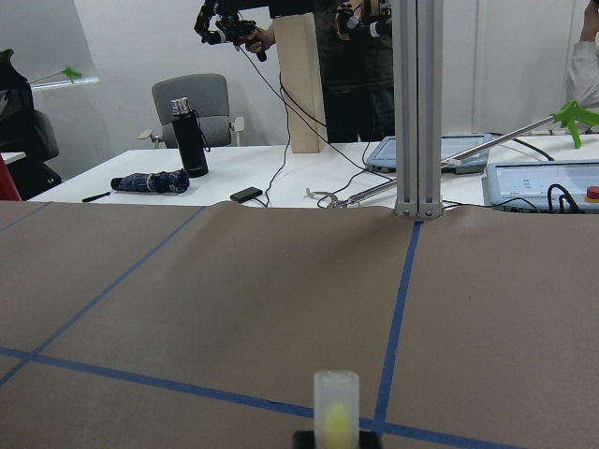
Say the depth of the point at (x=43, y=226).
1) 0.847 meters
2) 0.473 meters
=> 1
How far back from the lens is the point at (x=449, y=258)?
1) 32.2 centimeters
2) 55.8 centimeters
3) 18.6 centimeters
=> 2
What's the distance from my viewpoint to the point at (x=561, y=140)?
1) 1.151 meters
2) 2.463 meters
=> 1
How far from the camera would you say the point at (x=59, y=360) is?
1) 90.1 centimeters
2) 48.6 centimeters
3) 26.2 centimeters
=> 2
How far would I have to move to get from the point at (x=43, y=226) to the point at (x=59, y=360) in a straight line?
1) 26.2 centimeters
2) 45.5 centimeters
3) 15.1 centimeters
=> 2
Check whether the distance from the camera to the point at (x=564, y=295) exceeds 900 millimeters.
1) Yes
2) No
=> 2
